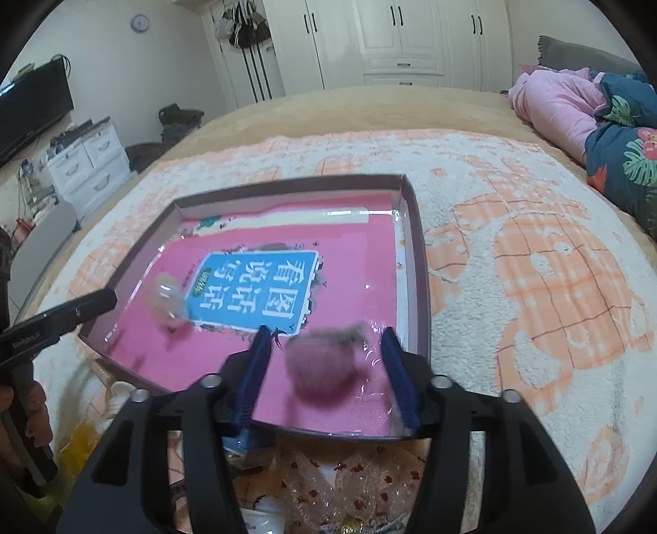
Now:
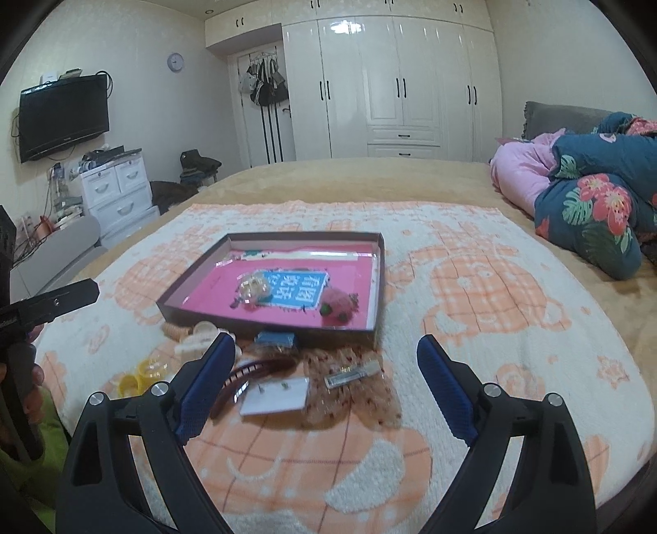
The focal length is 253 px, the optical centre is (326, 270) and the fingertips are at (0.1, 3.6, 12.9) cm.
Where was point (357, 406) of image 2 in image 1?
out of view
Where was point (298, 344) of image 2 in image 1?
[261, 439]
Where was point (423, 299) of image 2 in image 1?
[490, 306]
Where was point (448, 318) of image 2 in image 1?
[533, 348]
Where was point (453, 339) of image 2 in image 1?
[543, 396]
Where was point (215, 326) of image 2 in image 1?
[134, 387]
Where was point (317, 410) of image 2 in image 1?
out of view
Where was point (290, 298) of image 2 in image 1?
[254, 311]
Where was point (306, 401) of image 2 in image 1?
out of view
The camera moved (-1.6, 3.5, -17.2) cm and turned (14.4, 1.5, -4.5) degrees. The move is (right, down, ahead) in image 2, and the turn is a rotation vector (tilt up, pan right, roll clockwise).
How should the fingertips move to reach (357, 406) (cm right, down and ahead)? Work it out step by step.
Same point in image 1: out of view, so can't triangulate
Depth ≈ 18.8 cm
Right of the camera ≈ 2.6 cm
Down from the camera ≈ 11.4 cm
From the fingertips = (right, down, depth) - fingertips = (2.6, 11.4, 18.8) - (0.1, 3.6, 12.9) = (2.5, 7.8, 5.9) cm
Would the fingertips close on that exact spot? no
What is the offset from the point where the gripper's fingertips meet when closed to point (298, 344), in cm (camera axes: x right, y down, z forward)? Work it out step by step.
Same point in image 1: (261, 439)
Lens distortion: too large to triangulate
Depth ≈ 26.0 cm
Right of the camera ≈ -2.9 cm
Down from the camera ≈ 7.9 cm
From the fingertips = (right, down, depth) - fingertips = (-2.9, 7.9, 26.0) - (0.1, 3.6, 12.9) = (-3.0, 4.3, 13.1) cm
Would the fingertips close on that exact spot? no
